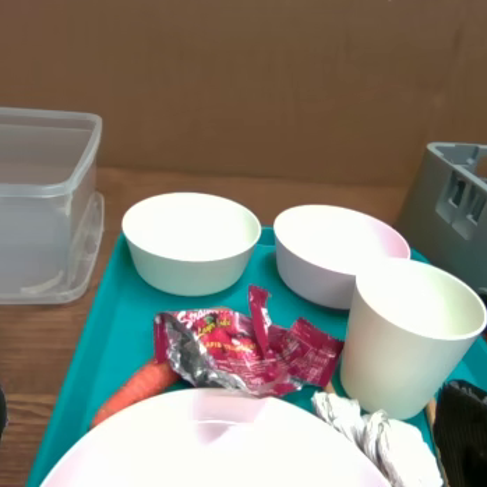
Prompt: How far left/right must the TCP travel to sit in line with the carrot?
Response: Left by 1.6 inches.

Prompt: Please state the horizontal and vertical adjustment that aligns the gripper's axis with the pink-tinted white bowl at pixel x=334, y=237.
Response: Right by 4.3 inches, down by 4.8 inches.

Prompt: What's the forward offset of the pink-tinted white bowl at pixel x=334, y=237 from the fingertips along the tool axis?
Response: 12.9 inches.

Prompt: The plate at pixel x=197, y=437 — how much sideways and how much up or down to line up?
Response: Left by 0.5 inches, down by 5.8 inches.

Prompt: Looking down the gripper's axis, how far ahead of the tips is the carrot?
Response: 5.7 inches.

